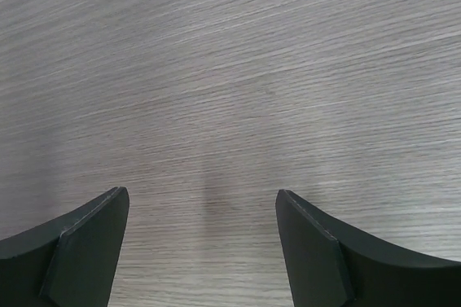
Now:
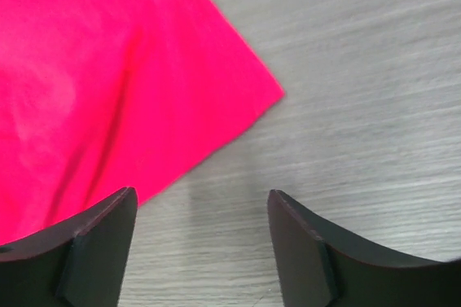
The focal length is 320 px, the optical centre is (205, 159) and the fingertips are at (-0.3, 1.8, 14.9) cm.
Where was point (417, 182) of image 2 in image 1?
out of view
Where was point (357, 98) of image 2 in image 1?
[402, 119]
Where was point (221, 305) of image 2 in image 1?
out of view
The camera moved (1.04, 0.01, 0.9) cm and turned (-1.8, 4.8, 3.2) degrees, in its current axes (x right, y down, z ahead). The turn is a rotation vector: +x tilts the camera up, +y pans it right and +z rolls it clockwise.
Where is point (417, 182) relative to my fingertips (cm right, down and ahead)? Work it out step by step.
Match in image 1: out of view, so can't triangulate
Estimated depth ~ 18.3 cm
Right of the camera ~ 12.3 cm
Down from the camera ~ 1.3 cm
Offset = (right, down, depth) - fingertips = (12.3, 1.3, 18.3) - (-0.3, 1.8, 14.9) = (12.6, -0.5, 3.4) cm
Between the fingers? no
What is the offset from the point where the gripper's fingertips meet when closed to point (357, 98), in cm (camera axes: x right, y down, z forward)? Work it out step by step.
Match in image 1: (402, 119)
Lens distortion: small
With the camera's turn undone = (402, 119) rotated by (1.8, -4.8, -3.2) degrees = (365, 101)
Shift in x = 365 - 357 = 8 px, too small to triangulate
Estimated depth ~ 19.8 cm
Right of the camera ~ 9.5 cm
Down from the camera ~ -3.9 cm
Offset = (right, down, depth) - fingertips = (9.5, -3.9, 19.8) - (-0.3, 1.8, 14.9) = (9.8, -5.7, 4.9) cm
Between the fingers? no
